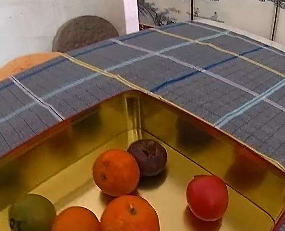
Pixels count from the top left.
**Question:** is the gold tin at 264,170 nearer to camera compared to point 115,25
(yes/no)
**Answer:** yes

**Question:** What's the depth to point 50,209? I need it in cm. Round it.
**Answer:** I'd say 17 cm.

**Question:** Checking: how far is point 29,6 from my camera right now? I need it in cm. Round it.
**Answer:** Somewhere near 138 cm.

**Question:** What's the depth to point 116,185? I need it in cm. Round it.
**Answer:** That's 19 cm.

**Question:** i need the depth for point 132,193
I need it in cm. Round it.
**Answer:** Somewhere near 21 cm.

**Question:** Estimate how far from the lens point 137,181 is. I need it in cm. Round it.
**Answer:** 19 cm from the camera.

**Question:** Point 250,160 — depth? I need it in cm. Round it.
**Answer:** 17 cm, roughly.

